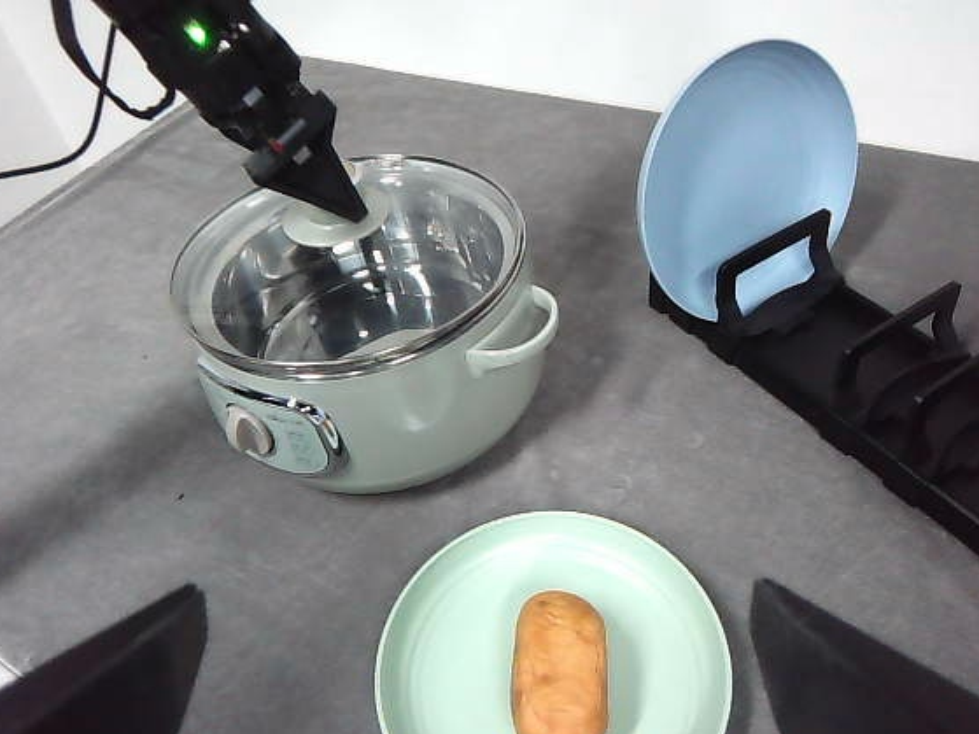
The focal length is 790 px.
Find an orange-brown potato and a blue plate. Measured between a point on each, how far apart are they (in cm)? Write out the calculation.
Orange-brown potato: pixel (559, 673), depth ≈ 41.3 cm
Blue plate: pixel (753, 148), depth ≈ 59.6 cm
Offset across the image ≈ 37.3 cm
Depth offset = 59.6 − 41.3 = 18.3 cm
Distance = √(offset across the image² + depth offset²) = √(37.3² + 18.3²) = 41.5 cm
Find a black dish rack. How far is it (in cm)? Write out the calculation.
Location: (897, 430)
Opposite edges: (831, 441), (954, 282)
Size in the image = √((954 − 831)² + (441 − 282)²) = 201 px
Actual size ≈ 13.0 cm
Distance from the camera = focal length × actual size / size in the image = 790 × 13.0 / 201 = 51.1 cm
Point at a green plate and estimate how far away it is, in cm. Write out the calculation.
Location: (442, 666)
Opposite edges: (375, 676), (729, 676)
Size in the image = 729 − 375 = 354 px
Actual size ≈ 19.8 cm
Distance from the camera = focal length × actual size / size in the image = 790 × 19.8 / 354 = 44.2 cm
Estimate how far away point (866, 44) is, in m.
0.72
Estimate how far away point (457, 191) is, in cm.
58.4
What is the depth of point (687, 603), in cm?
46.9
